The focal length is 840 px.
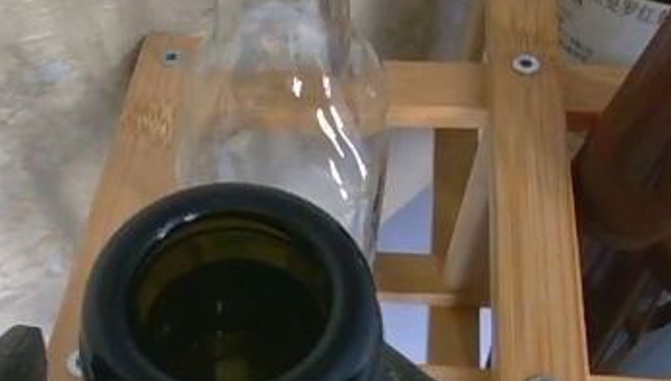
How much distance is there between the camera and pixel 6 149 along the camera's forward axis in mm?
246

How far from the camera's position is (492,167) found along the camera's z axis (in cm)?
23.8

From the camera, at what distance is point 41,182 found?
26.6cm

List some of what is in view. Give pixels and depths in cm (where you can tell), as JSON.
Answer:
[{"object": "clear empty bottle", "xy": [283, 64]}, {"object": "rack", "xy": [521, 161], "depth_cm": 23.5}]

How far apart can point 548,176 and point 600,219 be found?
17 mm

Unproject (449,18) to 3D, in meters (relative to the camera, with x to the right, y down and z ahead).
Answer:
(0.048, -0.075, 0.389)

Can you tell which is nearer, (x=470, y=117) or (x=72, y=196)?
(x=470, y=117)

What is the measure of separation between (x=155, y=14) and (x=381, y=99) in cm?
8.4

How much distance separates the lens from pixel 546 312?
0.207 meters

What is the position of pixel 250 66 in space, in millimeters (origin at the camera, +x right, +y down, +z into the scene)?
(-20, -28, 191)

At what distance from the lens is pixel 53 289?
1.002 feet

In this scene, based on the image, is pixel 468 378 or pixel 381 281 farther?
pixel 381 281

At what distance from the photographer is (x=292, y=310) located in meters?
0.096

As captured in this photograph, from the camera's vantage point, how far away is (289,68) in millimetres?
191

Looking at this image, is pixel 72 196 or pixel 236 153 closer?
pixel 236 153

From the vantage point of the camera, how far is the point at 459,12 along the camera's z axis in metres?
0.391

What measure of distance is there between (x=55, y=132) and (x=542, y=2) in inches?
6.12

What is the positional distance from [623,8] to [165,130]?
0.143 metres
